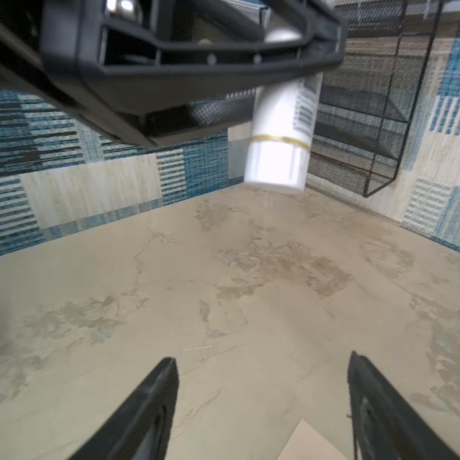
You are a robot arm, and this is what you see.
Straight-line distance from the fingertips of the gripper to the white cylindrical tube: at most 13 cm? Return a boolean.
True

Is the straight-line distance from the robot's fingertips to the small translucent round cap at (x=277, y=163) more than 10 cm? Return a boolean.
False

